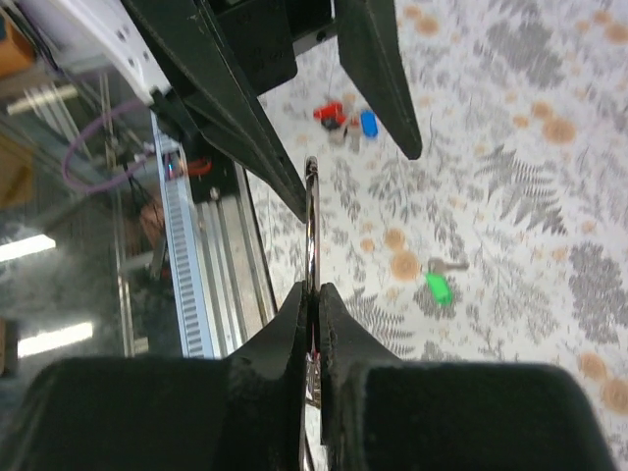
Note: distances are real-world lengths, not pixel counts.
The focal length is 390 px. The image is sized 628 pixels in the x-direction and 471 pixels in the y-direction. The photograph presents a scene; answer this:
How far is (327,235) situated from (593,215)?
36.5 cm

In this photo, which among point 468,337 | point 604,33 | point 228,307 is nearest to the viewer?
point 468,337

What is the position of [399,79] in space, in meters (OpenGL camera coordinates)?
(0.034, 0.066, -0.158)

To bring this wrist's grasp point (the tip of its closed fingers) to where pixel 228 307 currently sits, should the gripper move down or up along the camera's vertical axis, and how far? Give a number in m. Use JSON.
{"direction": "down", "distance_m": 0.073}

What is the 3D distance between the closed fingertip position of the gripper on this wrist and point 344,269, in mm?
377

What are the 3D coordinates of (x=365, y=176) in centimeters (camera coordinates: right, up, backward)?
(7.1, 9.4, -56.7)

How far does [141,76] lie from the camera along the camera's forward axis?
1.433 feet

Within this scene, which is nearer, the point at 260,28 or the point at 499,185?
the point at 260,28

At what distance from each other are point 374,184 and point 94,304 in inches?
17.02

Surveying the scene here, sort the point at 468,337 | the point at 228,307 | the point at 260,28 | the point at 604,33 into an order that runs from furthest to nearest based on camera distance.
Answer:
the point at 604,33
the point at 228,307
the point at 468,337
the point at 260,28

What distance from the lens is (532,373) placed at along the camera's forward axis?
1.32 inches

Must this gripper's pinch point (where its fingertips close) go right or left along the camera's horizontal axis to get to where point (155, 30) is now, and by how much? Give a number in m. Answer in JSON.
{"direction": "left", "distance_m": 0.054}

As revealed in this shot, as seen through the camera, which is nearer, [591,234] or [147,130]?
[591,234]

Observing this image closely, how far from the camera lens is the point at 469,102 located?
1.949 ft

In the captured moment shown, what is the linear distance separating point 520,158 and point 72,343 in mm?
685

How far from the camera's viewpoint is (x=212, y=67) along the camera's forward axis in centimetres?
13.8

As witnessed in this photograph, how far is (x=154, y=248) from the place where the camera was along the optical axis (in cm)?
55.7

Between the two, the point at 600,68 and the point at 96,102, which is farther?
the point at 96,102

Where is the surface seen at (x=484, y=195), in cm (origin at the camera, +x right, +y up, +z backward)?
(23.6, 6.3, -54.2)

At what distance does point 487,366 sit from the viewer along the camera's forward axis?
0.111ft

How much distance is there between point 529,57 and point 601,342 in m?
0.446

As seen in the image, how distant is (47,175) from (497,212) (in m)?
0.697

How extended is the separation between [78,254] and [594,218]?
0.735 m

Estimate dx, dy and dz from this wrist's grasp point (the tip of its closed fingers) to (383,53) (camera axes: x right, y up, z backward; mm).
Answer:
(27, 94, -4)

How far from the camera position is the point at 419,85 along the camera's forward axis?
612 mm

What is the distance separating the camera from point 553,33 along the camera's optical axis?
2.050 ft

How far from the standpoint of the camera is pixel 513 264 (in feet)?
1.662
